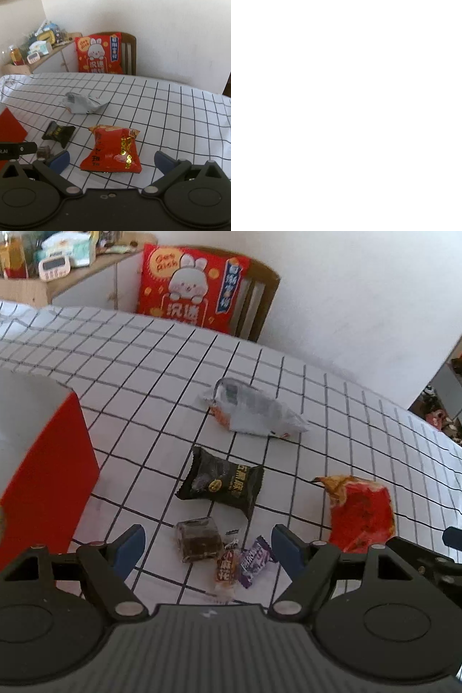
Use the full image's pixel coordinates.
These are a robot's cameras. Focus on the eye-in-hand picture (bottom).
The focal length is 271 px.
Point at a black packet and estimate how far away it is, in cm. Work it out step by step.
Pixel: (222, 485)
Edge pixels: (188, 472), (258, 494)
Span in the image = √((258 - 188)² + (494 - 472)²) = 73 px
True span ≈ 6.9 cm
Distance from the camera = focal length · true span / span in the image = 271 · 6.9 / 73 = 25.6 cm
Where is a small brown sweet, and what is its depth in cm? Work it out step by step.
Pixel: (198, 538)
Edge pixels: (177, 543), (220, 535)
Span in the image = √((220 - 177)² + (543 - 535)²) = 44 px
True span ≈ 3.6 cm
Distance from the camera = focal length · true span / span in the image = 271 · 3.6 / 44 = 22.2 cm
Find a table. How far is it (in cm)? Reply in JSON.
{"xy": [147, 343], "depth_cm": 37.8}
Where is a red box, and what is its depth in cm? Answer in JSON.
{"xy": [45, 484], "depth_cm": 15.5}
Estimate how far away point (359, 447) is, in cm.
33.2
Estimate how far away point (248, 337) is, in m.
0.950
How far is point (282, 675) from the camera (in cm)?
3.9
